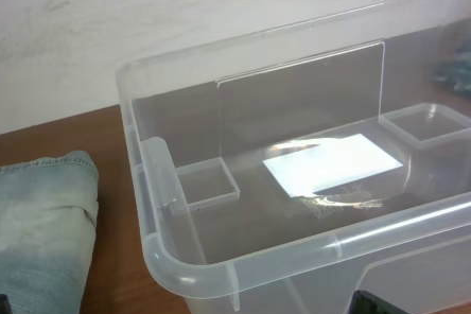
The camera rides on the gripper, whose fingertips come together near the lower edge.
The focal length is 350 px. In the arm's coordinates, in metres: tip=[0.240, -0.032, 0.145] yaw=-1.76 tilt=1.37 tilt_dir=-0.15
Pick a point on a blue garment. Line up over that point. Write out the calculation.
Blue garment: at (9, 241)
Spot straight below the gripper: below the picture
Gap right in the picture ≈ -0.174 m
Gap up in the picture ≈ 0.154 m
Picture right, in the arm's axes = (cos(yaw), sin(yaw)) = (cos(-1.76), sin(-1.76)) = (-0.188, -0.982)
Picture up, in the arm's axes = (-sin(yaw), cos(yaw)) = (0.982, -0.188)
Move = gap right × picture right + gap up × picture up = -0.174 × (-0.188, -0.982) + 0.154 × (0.982, -0.188) = (0.184, 0.142) m
Goal = tip + move = (0.240, -0.032) + (0.184, 0.142) = (0.424, 0.110) m
Distance to move = √(0.184² + 0.142²) = 0.232 m
Lined up already (within 0.02 m)? 0.232 ≥ 0.02, so no
